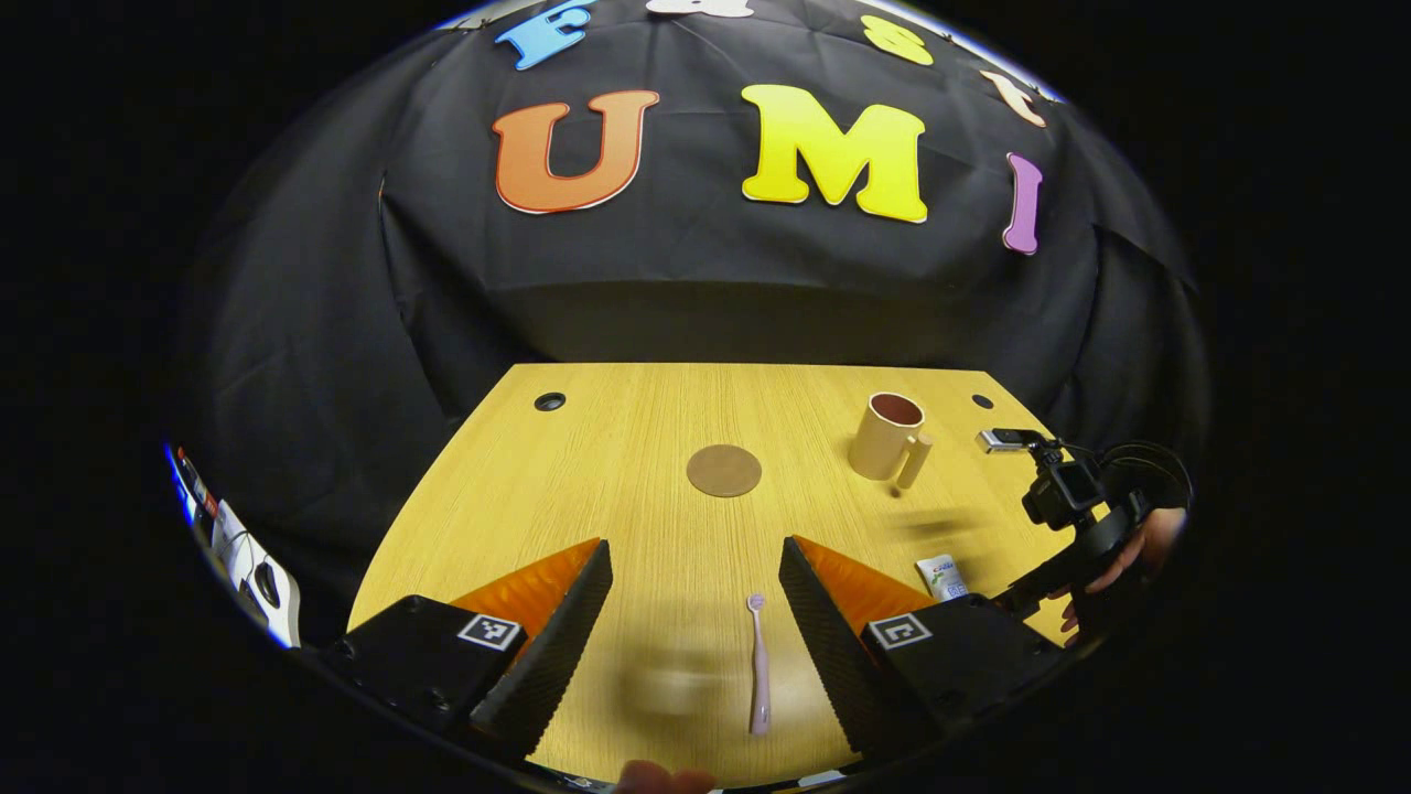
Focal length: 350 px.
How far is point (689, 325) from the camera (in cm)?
58.7
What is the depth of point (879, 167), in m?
0.399
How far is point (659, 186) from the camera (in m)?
0.430
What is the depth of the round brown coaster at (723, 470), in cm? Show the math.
True size ≈ 9.1 cm
Opposite edges: (687, 465), (761, 476)
Size in pixels = √((761 - 687)² + (476 - 465)²) = 75 px
Distance from the camera = focal length · true size / size in pixels = 350 · 9.1 / 75 = 42.5 cm
